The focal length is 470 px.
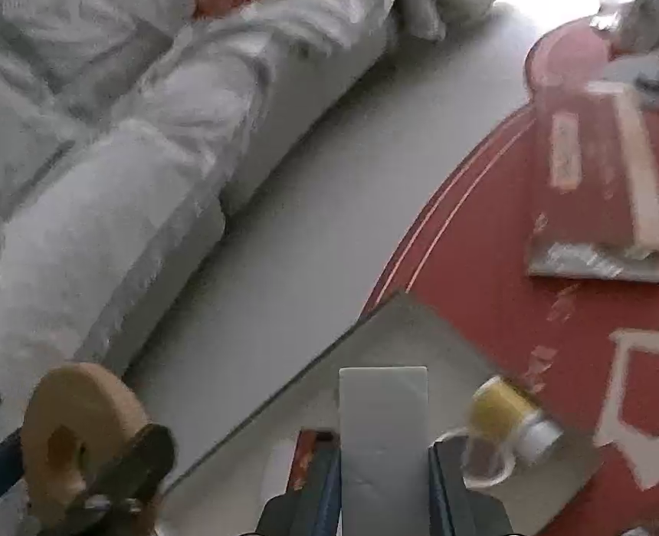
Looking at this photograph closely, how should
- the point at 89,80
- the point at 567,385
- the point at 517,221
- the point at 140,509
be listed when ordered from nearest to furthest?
the point at 140,509 < the point at 567,385 < the point at 517,221 < the point at 89,80

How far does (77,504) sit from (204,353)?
1.000 metres

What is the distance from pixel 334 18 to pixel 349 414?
1.249 m

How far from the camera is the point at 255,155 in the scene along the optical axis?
3.588 ft

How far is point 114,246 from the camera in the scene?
826mm

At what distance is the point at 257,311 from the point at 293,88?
54.8cm

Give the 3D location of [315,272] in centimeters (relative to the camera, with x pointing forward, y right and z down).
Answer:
(111.9, -3.4, 1.1)

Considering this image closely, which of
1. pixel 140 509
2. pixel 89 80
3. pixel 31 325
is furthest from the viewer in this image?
pixel 89 80

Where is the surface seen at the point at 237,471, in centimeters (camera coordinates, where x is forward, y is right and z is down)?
(35.7, -7.9, 16.4)

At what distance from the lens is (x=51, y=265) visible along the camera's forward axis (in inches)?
30.10

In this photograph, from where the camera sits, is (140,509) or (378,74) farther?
(378,74)

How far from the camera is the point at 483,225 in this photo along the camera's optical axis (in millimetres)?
433

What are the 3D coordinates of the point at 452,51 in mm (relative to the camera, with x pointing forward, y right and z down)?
(1657, 447, -853)

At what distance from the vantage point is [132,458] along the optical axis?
13.2 centimetres

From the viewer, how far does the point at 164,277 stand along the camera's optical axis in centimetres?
94.2

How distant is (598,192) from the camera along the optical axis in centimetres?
38.0

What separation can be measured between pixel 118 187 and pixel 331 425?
2.295 feet

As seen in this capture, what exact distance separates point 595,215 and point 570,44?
0.611 meters

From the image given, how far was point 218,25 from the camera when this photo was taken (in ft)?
3.536

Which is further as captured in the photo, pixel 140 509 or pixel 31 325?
pixel 31 325

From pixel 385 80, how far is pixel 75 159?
3.665 ft

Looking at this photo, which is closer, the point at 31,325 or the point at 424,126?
the point at 31,325

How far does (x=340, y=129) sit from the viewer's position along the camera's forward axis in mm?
1502
